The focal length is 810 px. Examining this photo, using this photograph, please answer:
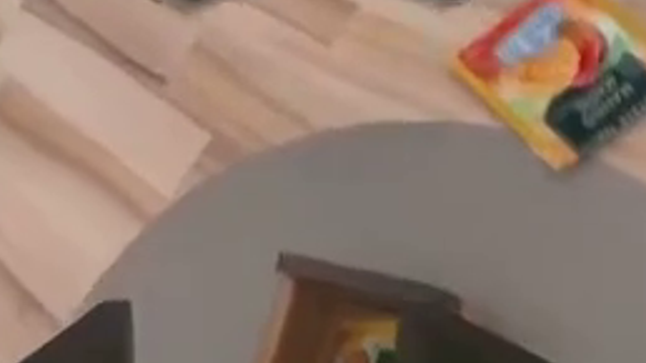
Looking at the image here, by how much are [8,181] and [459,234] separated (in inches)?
11.29

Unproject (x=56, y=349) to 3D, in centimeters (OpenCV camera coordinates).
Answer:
(-2.9, 1.8, 8.4)

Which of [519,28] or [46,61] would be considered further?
[46,61]

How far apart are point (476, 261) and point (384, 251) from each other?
0.04 metres

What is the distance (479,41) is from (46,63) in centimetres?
27.9

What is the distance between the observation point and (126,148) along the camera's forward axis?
0.46 meters

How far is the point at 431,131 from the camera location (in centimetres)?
38.3

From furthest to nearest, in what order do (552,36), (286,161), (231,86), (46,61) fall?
(46,61) > (231,86) > (286,161) > (552,36)

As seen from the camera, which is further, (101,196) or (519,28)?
(101,196)

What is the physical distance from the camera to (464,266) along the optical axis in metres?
0.35

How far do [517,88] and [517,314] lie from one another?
98 mm

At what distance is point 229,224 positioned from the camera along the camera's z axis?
411 mm

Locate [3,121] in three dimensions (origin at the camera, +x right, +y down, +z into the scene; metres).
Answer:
(-0.210, -0.040, 0.510)

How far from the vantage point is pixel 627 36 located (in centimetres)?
35.7

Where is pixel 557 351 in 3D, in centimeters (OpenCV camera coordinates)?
(8.9, 6.6, 32.9)

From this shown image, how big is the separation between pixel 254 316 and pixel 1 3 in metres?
0.32

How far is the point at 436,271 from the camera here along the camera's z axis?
0.36 metres

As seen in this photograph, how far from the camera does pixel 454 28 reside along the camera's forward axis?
0.40m

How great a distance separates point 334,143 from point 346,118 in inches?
0.54

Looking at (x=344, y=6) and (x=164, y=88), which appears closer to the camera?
(x=344, y=6)

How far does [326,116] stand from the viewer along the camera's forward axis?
1.339 feet

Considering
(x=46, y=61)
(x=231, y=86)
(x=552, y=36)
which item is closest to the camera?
(x=552, y=36)

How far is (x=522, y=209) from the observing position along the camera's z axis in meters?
0.35
